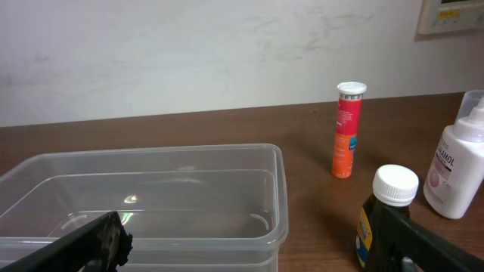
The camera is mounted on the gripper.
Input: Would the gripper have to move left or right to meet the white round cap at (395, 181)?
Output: right
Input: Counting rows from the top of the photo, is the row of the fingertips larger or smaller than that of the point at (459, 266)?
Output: smaller
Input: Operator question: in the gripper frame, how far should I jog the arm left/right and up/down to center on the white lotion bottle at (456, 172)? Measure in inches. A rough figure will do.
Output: right by 9 in, then down by 3 in
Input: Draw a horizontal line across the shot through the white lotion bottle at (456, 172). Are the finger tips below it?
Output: yes
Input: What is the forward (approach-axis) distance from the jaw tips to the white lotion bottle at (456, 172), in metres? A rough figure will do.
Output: around 0.15 m
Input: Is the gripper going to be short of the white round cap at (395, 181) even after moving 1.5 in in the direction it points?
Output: yes
